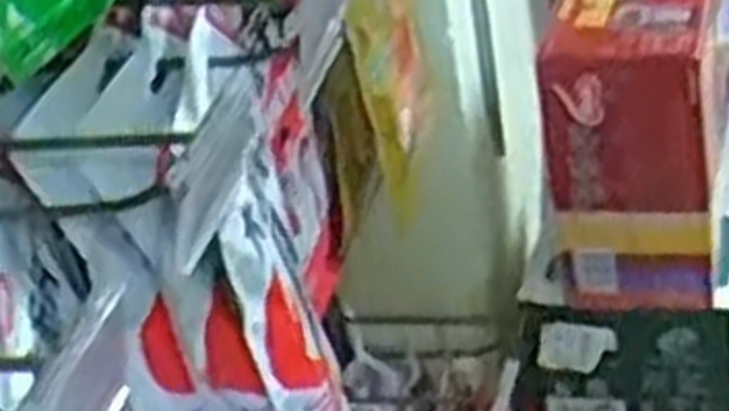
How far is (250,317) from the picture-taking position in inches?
25.45

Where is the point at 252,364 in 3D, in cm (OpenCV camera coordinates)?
(-4.8, 6.9, 66.7)

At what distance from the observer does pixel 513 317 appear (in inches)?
42.98

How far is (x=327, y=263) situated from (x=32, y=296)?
12.41 inches

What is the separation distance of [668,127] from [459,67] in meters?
0.177

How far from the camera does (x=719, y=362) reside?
3.608ft

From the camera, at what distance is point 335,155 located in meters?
0.871

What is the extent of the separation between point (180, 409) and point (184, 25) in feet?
0.577

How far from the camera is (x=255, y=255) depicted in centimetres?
64.2

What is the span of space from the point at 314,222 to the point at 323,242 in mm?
24

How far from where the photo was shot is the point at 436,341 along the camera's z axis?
1.013 meters

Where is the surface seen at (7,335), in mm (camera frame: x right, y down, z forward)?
(-125, 46, 555)

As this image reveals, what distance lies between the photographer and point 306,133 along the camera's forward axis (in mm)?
830

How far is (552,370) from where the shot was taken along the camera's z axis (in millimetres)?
1113

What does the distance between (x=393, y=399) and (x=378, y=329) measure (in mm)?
51

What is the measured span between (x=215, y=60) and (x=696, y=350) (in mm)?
573

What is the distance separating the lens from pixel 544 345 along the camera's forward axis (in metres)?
1.108

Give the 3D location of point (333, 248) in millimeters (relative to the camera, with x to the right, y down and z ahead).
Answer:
(-18, 25, 892)
